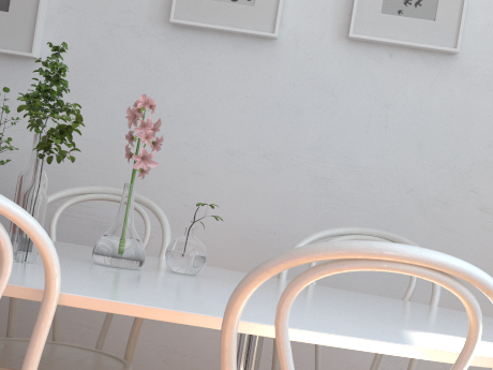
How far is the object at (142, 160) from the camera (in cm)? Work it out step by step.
Endpoints: (144, 94), (116, 267)
Physical span ≈ 34.9 cm
Span in pixels = √((144 - 116)² + (267 - 94)²) = 175 px
Focal length ≈ 950 px
Depth = focal length · physical span / span in pixels = 950 · 34.9 / 175 = 189.5 cm
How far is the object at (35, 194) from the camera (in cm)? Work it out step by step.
Endpoints: (75, 102), (16, 260)
Physical span ≈ 29.9 cm
Span in pixels = √((75 - 16)² + (260 - 102)²) = 169 px
Depth = focal length · physical span / span in pixels = 950 · 29.9 / 169 = 168.1 cm
